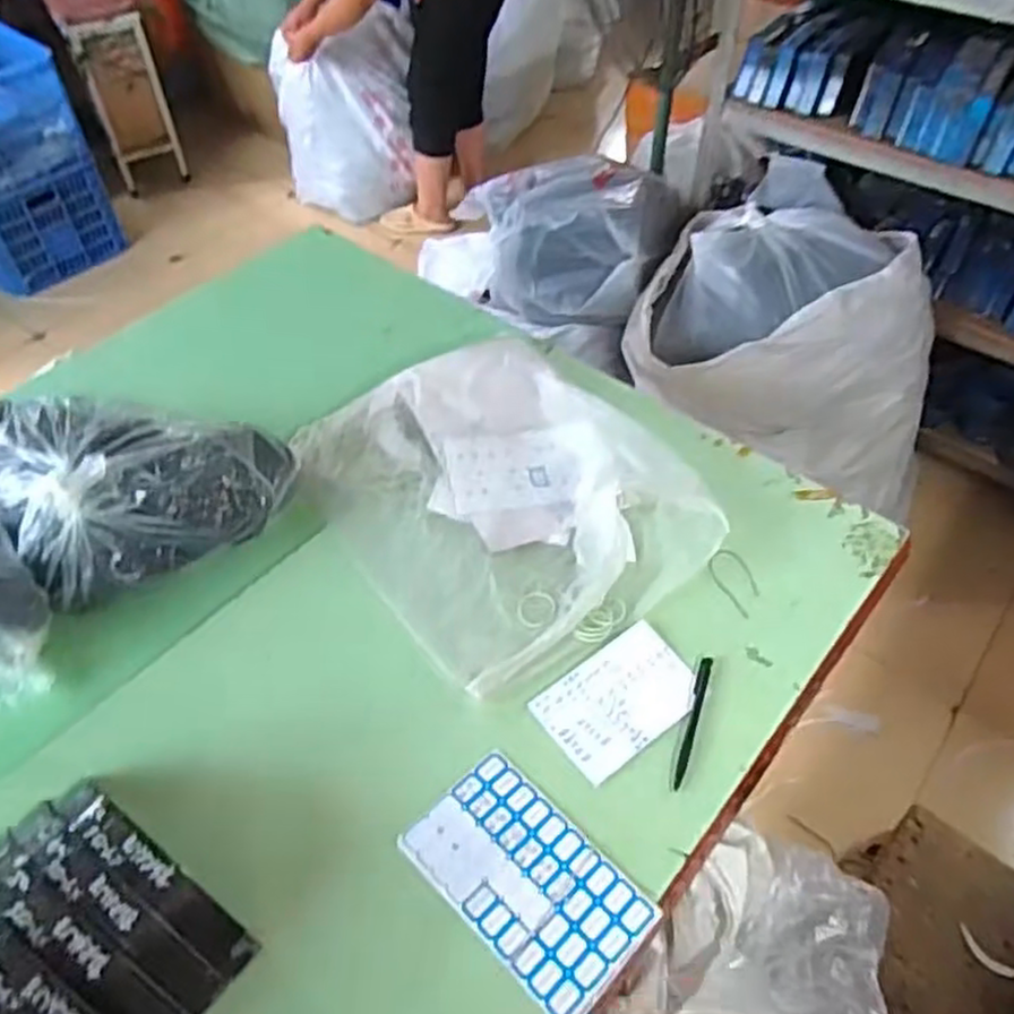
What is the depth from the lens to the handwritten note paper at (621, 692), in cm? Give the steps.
Edge pixels: (559, 748), (676, 653)
Actual size across the view ≈ 15.2 cm
Apparent size = √((676 − 559)² + (748 − 653)²) = 151 px
Focal length ≈ 810 px
Depth = focal length × actual size ÷ apparent size = 810 × 15.2 ÷ 151 = 81.5 cm
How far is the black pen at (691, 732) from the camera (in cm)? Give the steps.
Edge pixels: (707, 657), (673, 791)
Actual size across the view ≈ 13.7 cm
Apparent size = √((707 − 673)² + (791 − 657)²) = 138 px
Depth = focal length × actual size ÷ apparent size = 810 × 13.7 ÷ 138 = 80.4 cm
